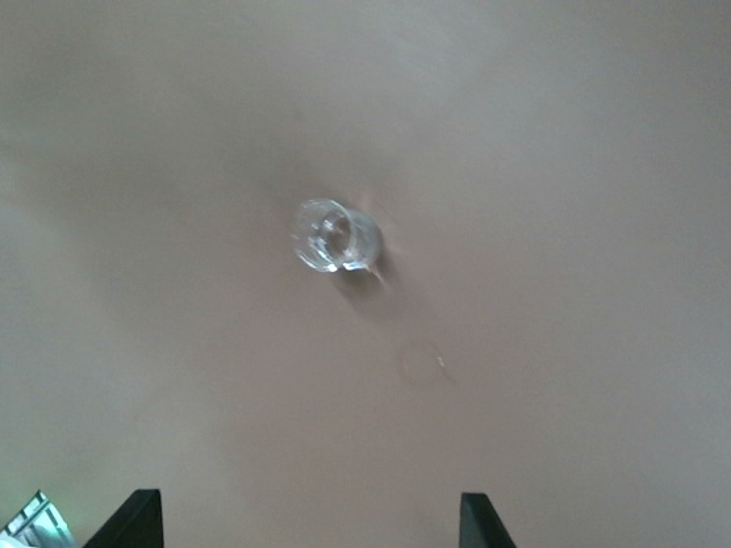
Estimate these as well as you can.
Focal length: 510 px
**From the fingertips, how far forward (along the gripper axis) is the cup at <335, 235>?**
Approximately 0.259 metres.

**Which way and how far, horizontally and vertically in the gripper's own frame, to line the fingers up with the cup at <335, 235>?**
Right 0.003 metres, up 0.096 metres.

